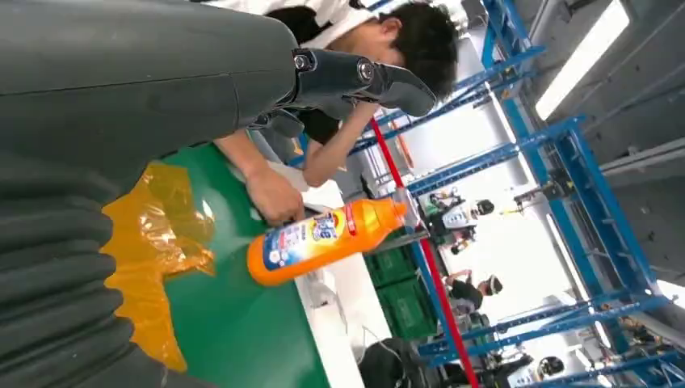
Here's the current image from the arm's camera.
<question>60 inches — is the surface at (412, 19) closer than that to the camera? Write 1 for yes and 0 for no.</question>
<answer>1</answer>
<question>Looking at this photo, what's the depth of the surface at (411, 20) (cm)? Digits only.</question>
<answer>75.9</answer>
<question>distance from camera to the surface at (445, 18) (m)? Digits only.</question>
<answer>0.765</answer>
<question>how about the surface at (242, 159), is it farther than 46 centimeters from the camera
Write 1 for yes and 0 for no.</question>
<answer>1</answer>
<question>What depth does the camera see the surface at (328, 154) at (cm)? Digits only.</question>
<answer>98.0</answer>
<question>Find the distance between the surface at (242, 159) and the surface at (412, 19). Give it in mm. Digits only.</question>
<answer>479</answer>
